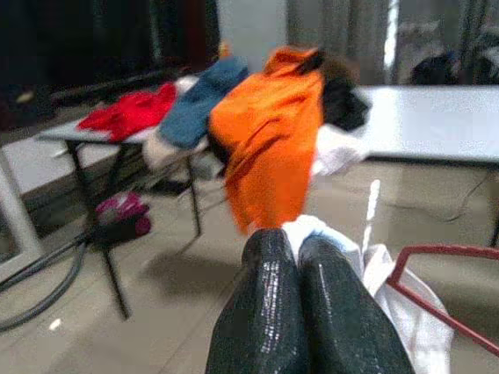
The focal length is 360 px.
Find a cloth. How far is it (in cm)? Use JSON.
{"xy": [137, 111], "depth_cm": 93.2}
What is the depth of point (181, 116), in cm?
79.6
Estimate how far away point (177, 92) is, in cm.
99.1
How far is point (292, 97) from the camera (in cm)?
72.8
